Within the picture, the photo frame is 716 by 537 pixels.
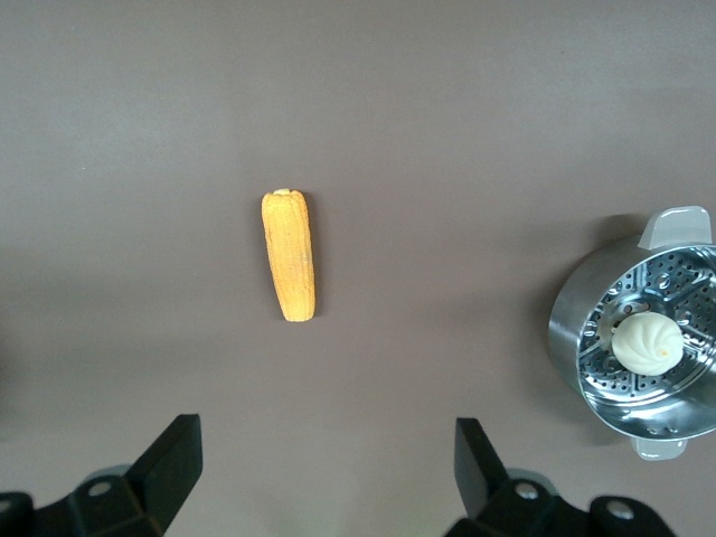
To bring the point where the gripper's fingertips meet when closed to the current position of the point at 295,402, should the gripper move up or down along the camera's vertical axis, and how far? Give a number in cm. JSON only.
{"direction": "down", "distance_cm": 11.7}

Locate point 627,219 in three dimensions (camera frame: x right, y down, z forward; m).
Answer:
(0.325, -0.062, 0.525)

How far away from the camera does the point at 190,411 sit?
0.581 meters

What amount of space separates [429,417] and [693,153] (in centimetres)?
46.0

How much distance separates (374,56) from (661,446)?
584 millimetres

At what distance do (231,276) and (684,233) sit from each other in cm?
51.9

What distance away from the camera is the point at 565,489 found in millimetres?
624

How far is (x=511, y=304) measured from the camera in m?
0.550

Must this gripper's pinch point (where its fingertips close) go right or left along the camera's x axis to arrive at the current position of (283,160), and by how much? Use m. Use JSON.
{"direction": "left", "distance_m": 0.079}

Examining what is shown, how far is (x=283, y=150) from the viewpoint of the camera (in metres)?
0.498

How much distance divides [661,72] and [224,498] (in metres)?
0.779

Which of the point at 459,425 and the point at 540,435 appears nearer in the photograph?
the point at 459,425

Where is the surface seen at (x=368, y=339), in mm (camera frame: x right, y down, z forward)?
(10, 89, 559)

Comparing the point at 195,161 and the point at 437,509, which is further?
the point at 437,509

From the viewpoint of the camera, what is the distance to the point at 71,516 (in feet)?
0.326

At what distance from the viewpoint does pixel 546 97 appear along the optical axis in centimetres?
48.8

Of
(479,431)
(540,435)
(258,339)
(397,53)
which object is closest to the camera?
(479,431)

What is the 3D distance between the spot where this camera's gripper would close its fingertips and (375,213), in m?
0.378

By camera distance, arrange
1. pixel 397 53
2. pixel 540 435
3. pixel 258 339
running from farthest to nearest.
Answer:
pixel 540 435, pixel 258 339, pixel 397 53

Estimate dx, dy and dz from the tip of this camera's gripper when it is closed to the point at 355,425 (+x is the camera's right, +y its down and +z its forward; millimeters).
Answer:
(3, 152, 426)

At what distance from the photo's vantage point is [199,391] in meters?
0.573

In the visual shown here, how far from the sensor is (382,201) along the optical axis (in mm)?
515

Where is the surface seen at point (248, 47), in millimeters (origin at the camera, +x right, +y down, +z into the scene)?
(-122, -244, 470)

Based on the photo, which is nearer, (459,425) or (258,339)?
(459,425)

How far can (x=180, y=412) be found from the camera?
0.580 m

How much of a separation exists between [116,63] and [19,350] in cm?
38.4

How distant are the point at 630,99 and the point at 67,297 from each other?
2.346 ft
